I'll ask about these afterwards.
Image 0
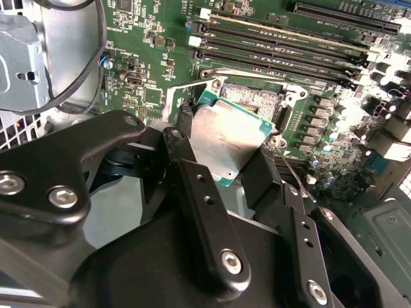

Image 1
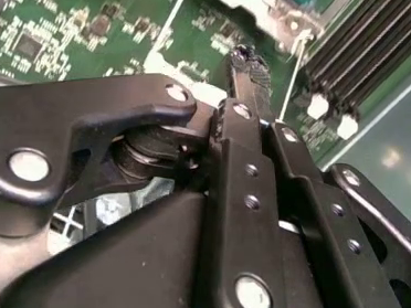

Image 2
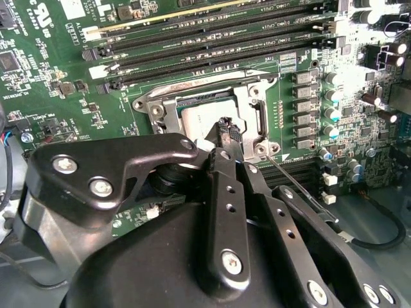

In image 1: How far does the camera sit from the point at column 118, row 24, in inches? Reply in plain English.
8.0 inches or so.
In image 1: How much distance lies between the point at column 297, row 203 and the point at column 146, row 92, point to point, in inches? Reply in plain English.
About 1.8 inches, straight-line.
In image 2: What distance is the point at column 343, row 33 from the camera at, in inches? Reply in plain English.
Around 6.6 inches.
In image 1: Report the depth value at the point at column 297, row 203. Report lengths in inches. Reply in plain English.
Around 4.0 inches.
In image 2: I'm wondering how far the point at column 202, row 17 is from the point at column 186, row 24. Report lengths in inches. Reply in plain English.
Somewhere around 0.4 inches.
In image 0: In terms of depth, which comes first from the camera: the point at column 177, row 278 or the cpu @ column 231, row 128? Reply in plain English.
The point at column 177, row 278 is in front.
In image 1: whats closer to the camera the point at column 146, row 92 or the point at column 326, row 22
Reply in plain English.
I'd say the point at column 146, row 92.
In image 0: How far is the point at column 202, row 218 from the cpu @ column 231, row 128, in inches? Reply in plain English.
Approximately 3.2 inches.
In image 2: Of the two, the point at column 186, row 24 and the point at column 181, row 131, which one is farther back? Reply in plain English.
Probably the point at column 181, row 131.
